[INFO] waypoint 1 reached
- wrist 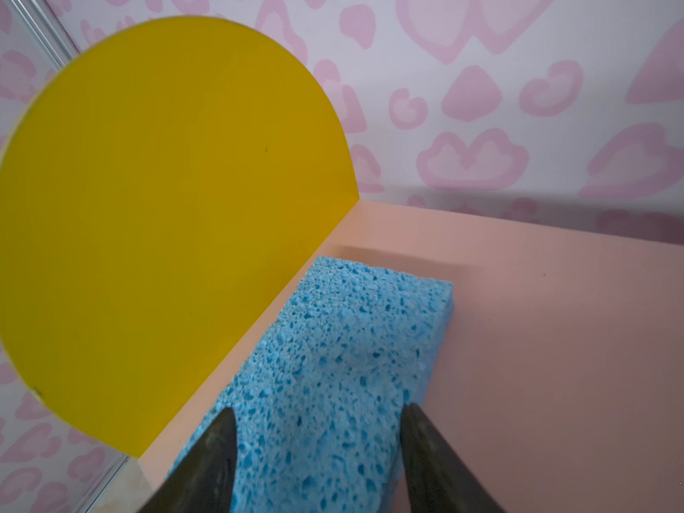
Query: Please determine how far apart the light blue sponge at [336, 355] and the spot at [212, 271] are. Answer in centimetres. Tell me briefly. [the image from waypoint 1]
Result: Just about 6.9 centimeters.
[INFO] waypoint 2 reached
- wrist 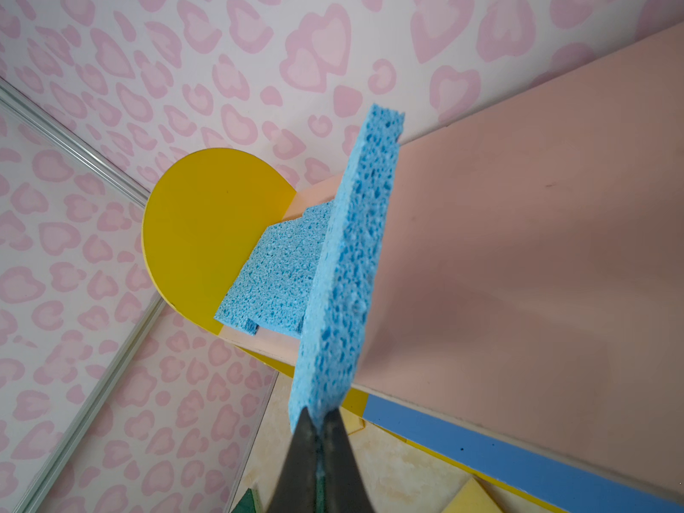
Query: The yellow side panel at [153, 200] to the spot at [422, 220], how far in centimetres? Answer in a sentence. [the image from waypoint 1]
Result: It comes to 15.2 centimeters.
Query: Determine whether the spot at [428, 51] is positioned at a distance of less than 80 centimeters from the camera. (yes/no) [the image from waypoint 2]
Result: Yes.
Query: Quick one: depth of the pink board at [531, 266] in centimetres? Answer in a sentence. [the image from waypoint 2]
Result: The camera is 13.3 centimeters from the pink board at [531, 266].
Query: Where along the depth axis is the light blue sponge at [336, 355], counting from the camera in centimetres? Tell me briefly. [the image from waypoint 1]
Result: Close to 11.4 centimeters.
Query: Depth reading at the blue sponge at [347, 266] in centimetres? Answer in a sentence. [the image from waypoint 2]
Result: That's 9.0 centimeters.
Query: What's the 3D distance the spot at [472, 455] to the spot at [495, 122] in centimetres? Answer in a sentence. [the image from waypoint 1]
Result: My estimate is 26.9 centimeters.
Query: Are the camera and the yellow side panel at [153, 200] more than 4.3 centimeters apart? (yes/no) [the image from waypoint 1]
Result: Yes.
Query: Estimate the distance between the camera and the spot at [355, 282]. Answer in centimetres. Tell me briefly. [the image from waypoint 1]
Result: Maybe 14.0 centimeters.
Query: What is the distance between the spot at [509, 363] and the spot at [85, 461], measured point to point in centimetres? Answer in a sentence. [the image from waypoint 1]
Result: It's about 82.2 centimeters.
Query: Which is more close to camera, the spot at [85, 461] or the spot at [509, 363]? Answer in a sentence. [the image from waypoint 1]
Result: Pretty sure it's the spot at [509, 363].
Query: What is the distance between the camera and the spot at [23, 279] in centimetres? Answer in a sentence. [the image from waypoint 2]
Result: It's roughly 54.1 centimeters from the lens.
